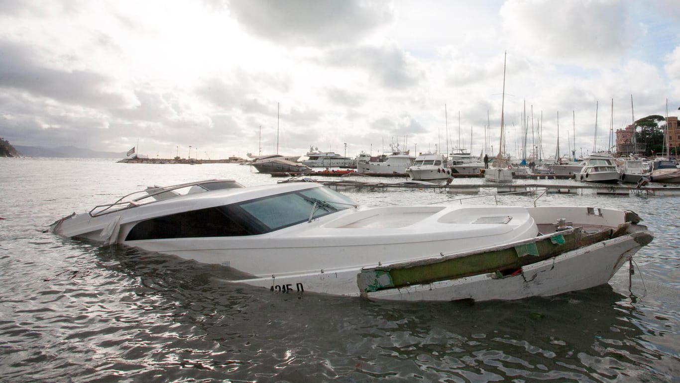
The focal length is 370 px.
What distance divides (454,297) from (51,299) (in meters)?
6.04

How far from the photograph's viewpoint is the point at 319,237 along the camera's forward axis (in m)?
5.38

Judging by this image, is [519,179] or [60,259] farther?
[519,179]

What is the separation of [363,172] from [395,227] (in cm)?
4745

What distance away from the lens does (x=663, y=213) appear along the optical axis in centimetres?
1537

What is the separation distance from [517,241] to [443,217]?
1.54 m

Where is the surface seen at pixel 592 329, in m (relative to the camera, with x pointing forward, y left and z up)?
(4.57, -3.12, -1.70)

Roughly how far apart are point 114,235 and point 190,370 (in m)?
4.46

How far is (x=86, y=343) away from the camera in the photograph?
4.35m

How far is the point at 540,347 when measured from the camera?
4.17m

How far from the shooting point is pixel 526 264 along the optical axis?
15.9ft

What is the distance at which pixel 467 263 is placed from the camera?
478 centimetres

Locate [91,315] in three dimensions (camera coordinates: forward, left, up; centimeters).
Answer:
(513, 344, -172)

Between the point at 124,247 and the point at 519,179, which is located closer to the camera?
the point at 124,247

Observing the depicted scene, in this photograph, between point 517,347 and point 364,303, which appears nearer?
point 517,347

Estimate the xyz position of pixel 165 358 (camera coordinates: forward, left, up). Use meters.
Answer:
(4.01, 1.89, -1.81)

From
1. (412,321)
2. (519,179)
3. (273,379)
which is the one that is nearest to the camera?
(273,379)

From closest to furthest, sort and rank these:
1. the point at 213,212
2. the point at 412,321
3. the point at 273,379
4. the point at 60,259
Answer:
the point at 273,379 < the point at 412,321 < the point at 213,212 < the point at 60,259

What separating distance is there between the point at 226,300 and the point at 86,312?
191cm

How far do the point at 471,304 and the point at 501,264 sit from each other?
0.72 m

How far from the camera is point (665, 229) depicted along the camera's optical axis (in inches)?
457

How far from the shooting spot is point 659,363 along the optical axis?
3.85m

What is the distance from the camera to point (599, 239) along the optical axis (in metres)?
5.01
